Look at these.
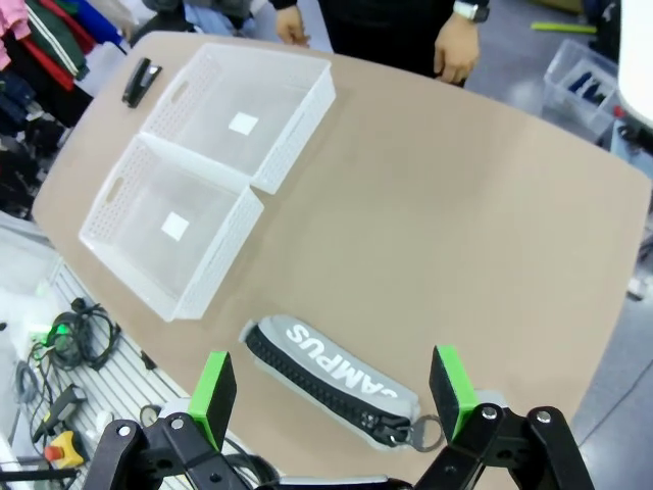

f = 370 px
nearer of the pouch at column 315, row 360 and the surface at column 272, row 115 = pouch at column 315, row 360
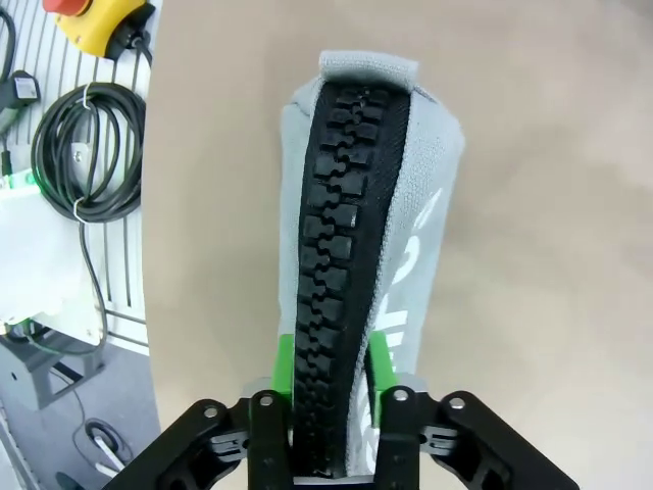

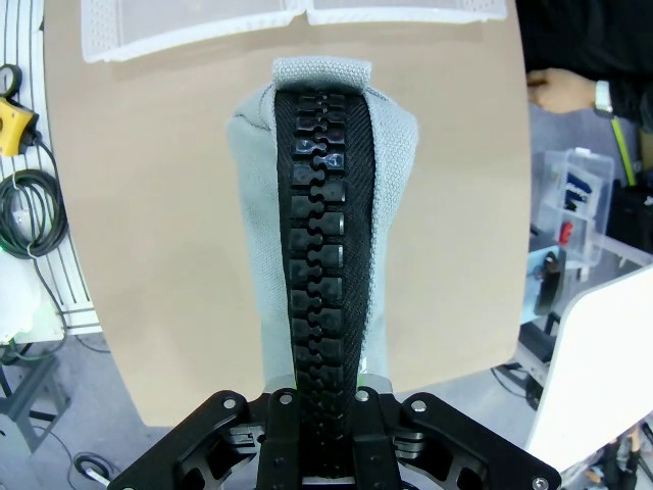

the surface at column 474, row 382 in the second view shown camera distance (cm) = 19.3
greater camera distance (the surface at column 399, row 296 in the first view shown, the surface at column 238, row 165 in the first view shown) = surface at column 238, row 165 in the first view shown
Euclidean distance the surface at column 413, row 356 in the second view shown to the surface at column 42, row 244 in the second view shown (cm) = 37.0
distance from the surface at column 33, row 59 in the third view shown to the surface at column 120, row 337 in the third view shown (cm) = 46.4
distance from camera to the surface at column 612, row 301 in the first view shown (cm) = 35.9
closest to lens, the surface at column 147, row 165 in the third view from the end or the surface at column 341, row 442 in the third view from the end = surface at column 341, row 442 in the third view from the end
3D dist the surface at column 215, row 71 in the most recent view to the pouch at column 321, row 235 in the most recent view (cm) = 34.8
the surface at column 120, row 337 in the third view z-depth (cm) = 43.0
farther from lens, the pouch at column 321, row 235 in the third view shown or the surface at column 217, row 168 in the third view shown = surface at column 217, row 168 in the third view shown
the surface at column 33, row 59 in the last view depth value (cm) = 39.7
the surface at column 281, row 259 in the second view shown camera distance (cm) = 18.8
